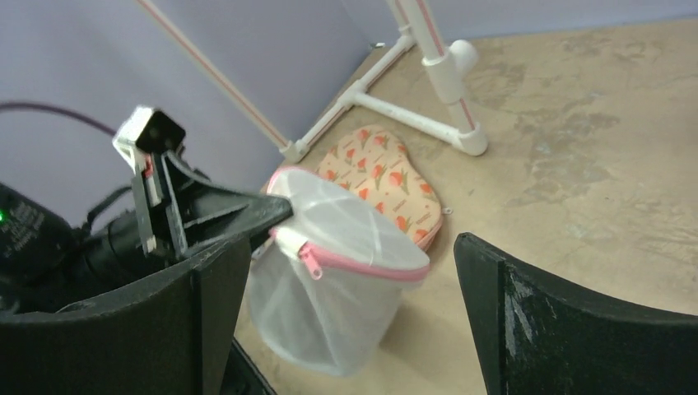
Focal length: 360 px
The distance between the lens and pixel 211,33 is 70 centimetres.
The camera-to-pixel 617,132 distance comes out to 43 centimetres.
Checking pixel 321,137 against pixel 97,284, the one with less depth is pixel 97,284.
